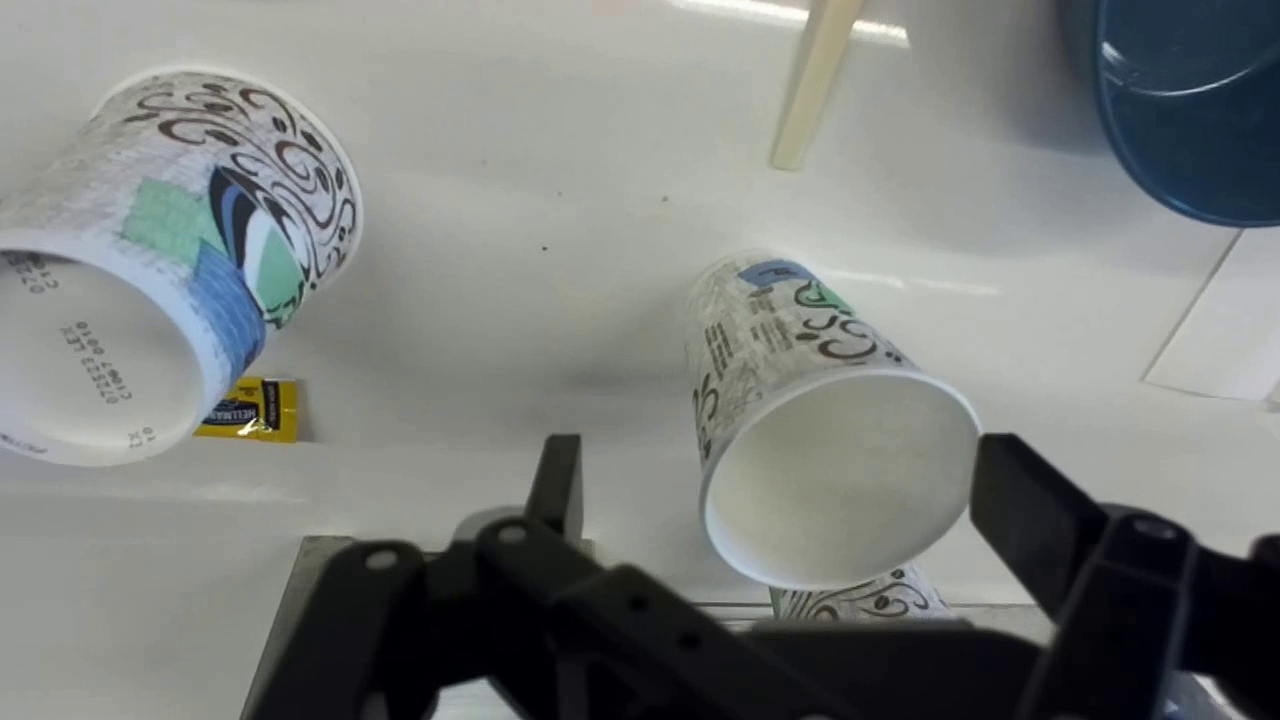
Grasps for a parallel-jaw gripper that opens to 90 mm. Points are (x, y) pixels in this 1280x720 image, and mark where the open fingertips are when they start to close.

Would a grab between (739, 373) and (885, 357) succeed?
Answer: No

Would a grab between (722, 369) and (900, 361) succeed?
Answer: No

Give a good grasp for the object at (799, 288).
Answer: [[663, 432], [920, 349]]

